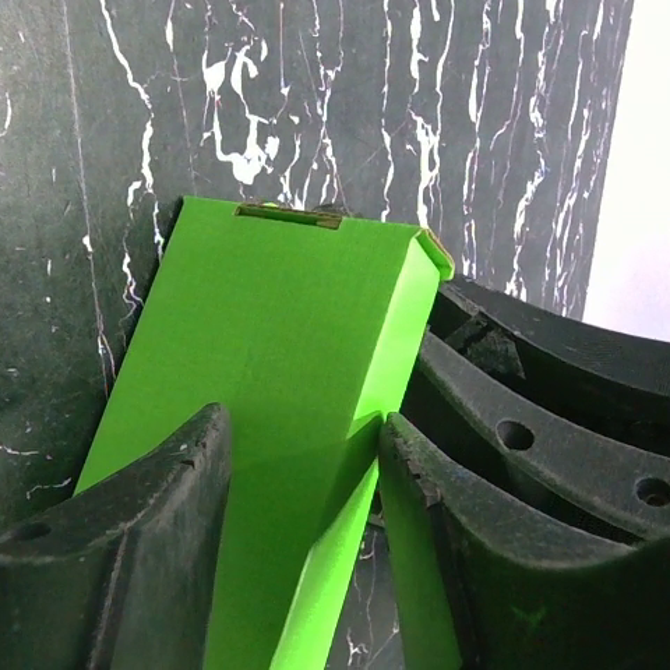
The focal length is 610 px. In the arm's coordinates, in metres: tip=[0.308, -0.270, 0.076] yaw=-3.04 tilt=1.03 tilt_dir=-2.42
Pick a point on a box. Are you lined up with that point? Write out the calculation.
Box: pixel (293, 293)
Spot straight below the gripper: (300, 412)
Gap right in the picture ≈ 0.011 m
Gap up in the picture ≈ 0.026 m
Picture right, in the arm's axes = (cos(yaw), sin(yaw)) = (cos(-3.04), sin(-3.04)) = (-0.995, -0.101)
Picture up, in the arm's axes = (-sin(yaw), cos(yaw)) = (0.101, -0.995)
Move = gap right × picture right + gap up × picture up = 0.011 × (-0.995, -0.101) + 0.026 × (0.101, -0.995) = (-0.008, -0.027) m
New position = tip + move = (0.308, -0.270) + (-0.008, -0.027) = (0.300, -0.297) m
Length of the move = √((-0.008)² + (-0.027)²) = 0.028 m
Lined up (within 0.02 m)? 0.028 ≥ 0.02, so no
